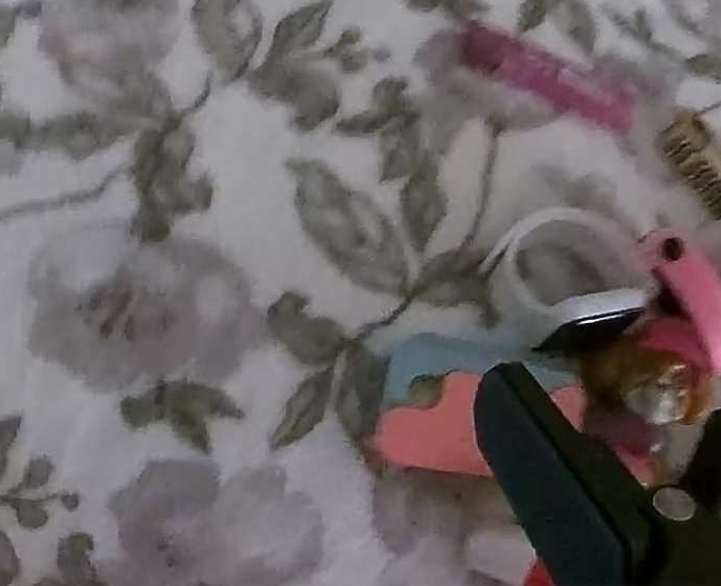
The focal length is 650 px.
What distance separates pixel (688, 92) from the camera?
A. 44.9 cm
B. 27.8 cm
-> B
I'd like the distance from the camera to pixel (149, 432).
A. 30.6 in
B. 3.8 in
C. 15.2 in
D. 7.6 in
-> D
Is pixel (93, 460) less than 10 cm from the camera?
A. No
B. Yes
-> A
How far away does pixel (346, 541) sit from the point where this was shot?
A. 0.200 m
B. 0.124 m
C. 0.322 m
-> A
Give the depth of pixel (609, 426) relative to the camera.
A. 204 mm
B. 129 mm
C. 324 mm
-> A
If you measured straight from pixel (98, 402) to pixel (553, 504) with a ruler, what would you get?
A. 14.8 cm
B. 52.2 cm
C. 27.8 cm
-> A
